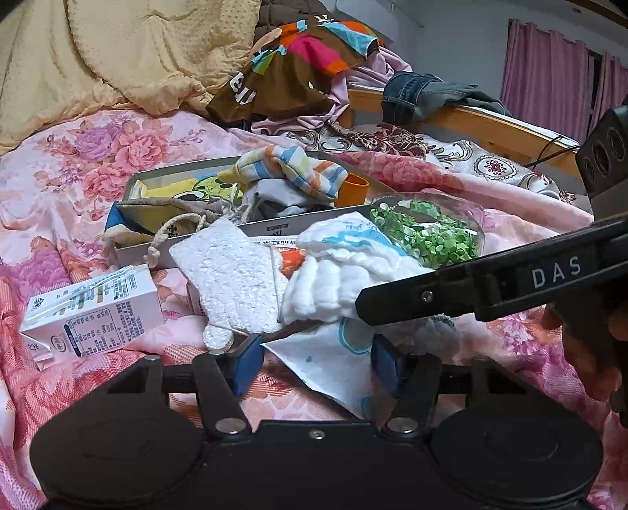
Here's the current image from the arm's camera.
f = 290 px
What depth does the camera see the striped sock at x=289, y=168 at?
1) 12.2 in
2) 24.2 in
3) 6.1 in
1) 12.2 in

Is the point at x=174, y=351 located more distant from the camera compared to the orange cup at x=353, y=189?
1) Yes
2) No
2) No

Please tell me the depth of the small carton at x=94, y=313 as seen from the camera.
1) 5.8 in
2) 4.0 in
1) 5.8 in

What distance is the point at x=519, y=202 from the camera at?
1) 14.1 in
2) 9.9 in
1) 14.1 in

Compute the depth of the point at x=212, y=308 in camera coordinates.
1) 6.5 in
2) 13.4 in
1) 6.5 in

